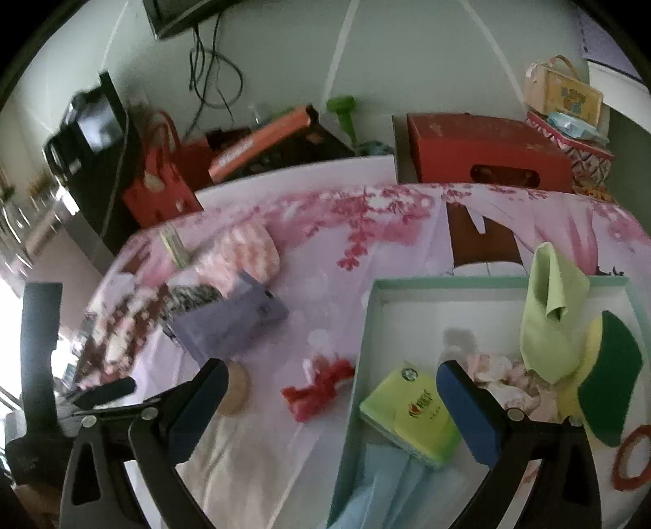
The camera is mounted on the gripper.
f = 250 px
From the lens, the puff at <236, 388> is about 18.5 cm away.
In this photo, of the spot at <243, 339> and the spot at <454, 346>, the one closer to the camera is the spot at <454, 346>.
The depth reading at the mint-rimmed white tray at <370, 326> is 18.6 cm.
